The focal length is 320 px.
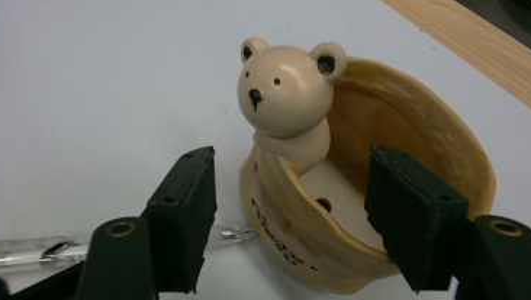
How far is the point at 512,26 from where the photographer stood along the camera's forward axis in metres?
1.24

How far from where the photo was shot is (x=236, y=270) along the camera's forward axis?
0.500ft

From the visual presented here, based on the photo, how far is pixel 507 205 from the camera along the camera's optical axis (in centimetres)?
18.1

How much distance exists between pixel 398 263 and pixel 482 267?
0.02m

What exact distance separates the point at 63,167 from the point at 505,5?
1.71 metres

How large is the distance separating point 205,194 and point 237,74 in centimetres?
14.0

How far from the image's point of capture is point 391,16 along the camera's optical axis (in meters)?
0.26

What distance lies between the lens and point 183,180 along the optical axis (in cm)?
8.0

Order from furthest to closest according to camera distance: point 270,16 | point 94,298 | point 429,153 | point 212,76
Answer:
point 270,16 → point 212,76 → point 429,153 → point 94,298

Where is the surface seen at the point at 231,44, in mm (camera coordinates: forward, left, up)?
(227, 25, 76)

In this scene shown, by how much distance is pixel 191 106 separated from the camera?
0.20m

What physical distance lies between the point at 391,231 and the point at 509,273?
0.03m

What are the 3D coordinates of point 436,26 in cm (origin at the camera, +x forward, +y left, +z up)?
(28.7, -15.6, 11.3)

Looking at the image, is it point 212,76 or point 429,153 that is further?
point 212,76

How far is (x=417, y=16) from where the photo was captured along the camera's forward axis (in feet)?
0.96

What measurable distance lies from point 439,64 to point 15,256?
284 mm

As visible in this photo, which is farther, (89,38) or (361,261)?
(89,38)

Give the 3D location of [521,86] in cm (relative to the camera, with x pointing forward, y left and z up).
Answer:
(25.9, -21.2, 5.3)

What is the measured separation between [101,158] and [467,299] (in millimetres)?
175

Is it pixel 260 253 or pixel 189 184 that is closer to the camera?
pixel 189 184

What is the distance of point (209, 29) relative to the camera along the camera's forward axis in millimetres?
232

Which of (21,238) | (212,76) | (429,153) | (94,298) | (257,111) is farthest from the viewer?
(212,76)

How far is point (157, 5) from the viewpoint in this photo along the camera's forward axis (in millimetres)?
242
